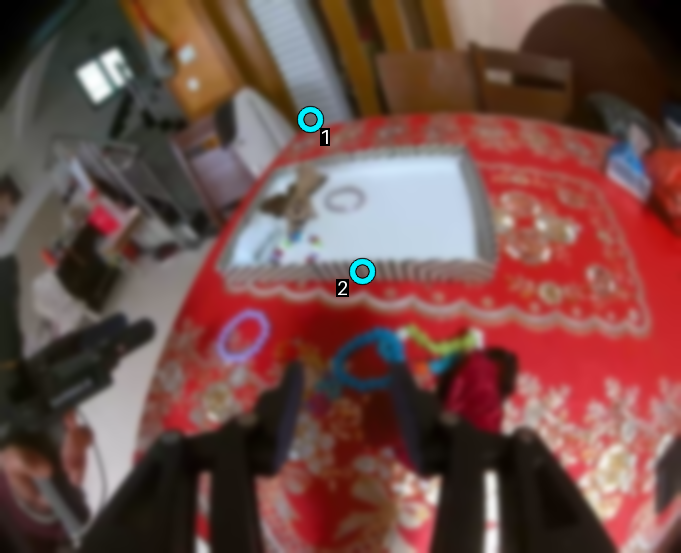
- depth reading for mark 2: 0.257 m.
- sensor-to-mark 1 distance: 0.972 m.
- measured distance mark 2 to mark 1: 1.080 m.
